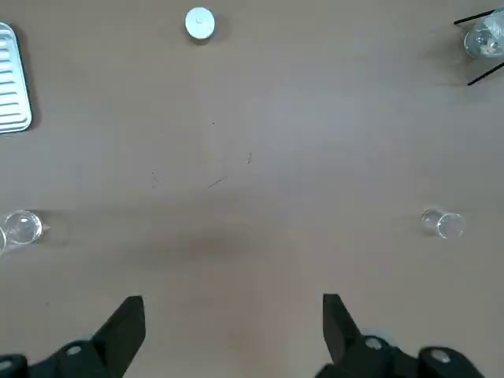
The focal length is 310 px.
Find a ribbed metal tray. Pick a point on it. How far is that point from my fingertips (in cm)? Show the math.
Where the fingertips would meet: pixel (236, 297), depth ≈ 15.6 cm
Ribbed metal tray: pixel (14, 102), depth ≈ 58.6 cm
Forward = object depth - fingertip depth = 58.6 - 15.6 = 43.0 cm
Right of the fingertips ≈ -45.3 cm
Down from the fingertips ≈ -22.4 cm
Total distance = √(forward² + right² + down²) = √(43.0² + (-45.3)² + (-22.4)²) = 66.4 cm
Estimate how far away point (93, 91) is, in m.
0.587
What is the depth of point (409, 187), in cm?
60.8
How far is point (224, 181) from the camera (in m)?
0.608
